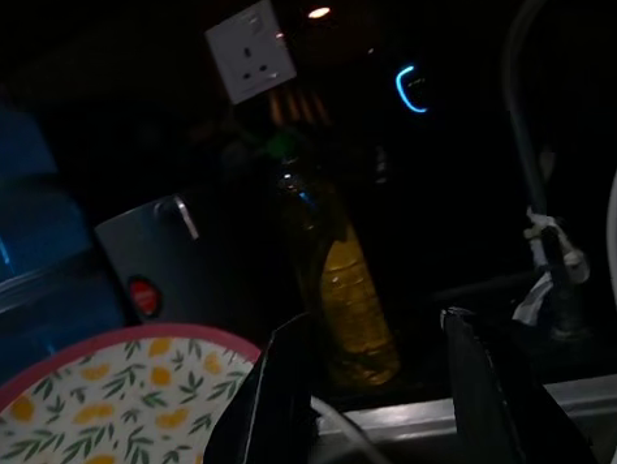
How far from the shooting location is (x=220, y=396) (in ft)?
1.041

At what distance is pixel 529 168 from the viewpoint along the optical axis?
43.6 centimetres

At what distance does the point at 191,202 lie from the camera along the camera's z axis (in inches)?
21.41

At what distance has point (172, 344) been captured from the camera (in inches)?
13.58

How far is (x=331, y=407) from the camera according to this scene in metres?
0.514

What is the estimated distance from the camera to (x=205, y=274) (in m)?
0.546

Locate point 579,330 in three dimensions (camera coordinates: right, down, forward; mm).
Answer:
(230, 82, 431)

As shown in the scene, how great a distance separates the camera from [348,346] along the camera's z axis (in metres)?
0.539

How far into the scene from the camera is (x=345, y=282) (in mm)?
531

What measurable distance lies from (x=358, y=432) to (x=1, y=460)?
0.284 metres

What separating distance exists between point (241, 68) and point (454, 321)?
54.5cm

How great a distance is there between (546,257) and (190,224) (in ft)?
1.074

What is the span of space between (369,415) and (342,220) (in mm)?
193

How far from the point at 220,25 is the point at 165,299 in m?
0.306

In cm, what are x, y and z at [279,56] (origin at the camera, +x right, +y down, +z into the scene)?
(-3.0, -19.1, 58.1)

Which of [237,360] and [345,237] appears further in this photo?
[345,237]

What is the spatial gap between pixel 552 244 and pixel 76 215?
0.561m

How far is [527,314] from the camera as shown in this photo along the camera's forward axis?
15.99 inches

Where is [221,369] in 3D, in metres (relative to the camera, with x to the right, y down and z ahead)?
(-0.053, 0.084, 0.328)

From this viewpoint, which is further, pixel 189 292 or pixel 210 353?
pixel 189 292

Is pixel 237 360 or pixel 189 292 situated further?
pixel 189 292
